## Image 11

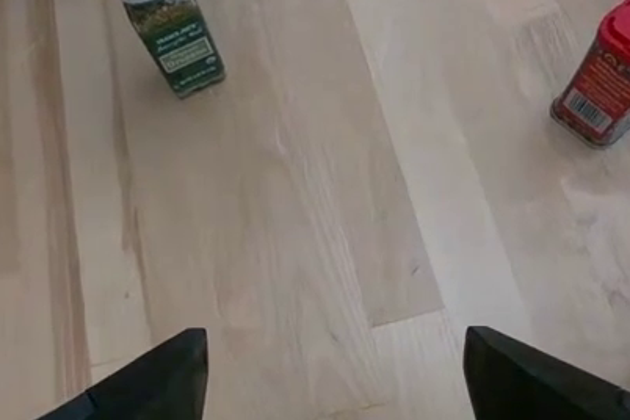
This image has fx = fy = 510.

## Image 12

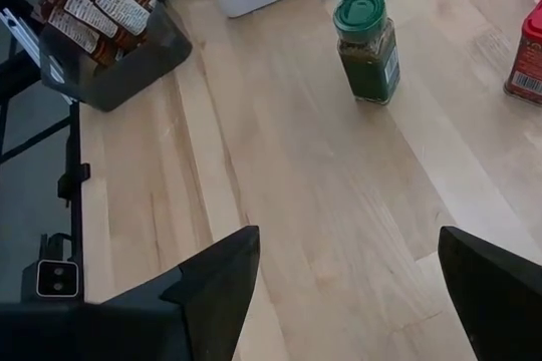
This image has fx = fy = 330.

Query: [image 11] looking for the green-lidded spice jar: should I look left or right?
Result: Left.
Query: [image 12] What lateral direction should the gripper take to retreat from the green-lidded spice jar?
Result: Left.
